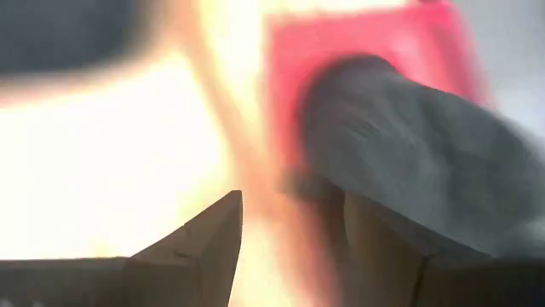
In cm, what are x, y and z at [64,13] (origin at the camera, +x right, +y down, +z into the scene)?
(-17.0, -11.7, 22.5)

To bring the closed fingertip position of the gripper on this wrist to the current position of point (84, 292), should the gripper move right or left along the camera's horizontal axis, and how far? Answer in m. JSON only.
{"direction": "left", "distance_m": 0.035}

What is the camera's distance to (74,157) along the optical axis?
221mm

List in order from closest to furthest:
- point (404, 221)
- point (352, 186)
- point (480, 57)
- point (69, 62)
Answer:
point (404, 221)
point (352, 186)
point (69, 62)
point (480, 57)

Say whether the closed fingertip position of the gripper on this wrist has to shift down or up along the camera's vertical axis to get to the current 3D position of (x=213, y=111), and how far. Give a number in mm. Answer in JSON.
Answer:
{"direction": "up", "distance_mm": 59}

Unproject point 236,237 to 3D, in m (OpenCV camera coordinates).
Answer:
(-0.011, 0.027, 0.090)

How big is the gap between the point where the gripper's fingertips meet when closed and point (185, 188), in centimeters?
15.6

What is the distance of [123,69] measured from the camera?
237mm

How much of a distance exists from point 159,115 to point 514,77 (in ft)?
1.420

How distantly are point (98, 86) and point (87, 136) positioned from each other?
0.044 m

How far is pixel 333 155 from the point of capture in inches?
8.05

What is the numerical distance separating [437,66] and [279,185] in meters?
0.210

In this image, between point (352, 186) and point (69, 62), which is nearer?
point (352, 186)

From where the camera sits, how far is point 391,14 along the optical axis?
0.289 meters

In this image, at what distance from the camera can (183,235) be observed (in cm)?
6.8

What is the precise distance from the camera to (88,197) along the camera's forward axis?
220mm

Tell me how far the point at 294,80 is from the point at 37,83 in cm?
21.8

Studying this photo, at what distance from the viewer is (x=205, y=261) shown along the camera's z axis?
61 mm

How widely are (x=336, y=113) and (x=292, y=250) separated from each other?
0.131m

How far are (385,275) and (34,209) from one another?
251 millimetres

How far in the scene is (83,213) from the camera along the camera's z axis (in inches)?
8.57

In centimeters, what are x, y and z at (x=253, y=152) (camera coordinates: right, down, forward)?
(-1.6, -0.3, 25.8)

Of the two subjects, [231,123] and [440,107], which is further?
[231,123]

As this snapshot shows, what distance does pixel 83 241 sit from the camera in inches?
8.50

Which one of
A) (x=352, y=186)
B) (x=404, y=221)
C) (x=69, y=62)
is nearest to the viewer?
(x=404, y=221)

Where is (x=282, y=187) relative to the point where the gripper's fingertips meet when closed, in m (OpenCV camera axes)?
(0.000, 0.011, 0.149)

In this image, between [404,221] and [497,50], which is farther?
[497,50]
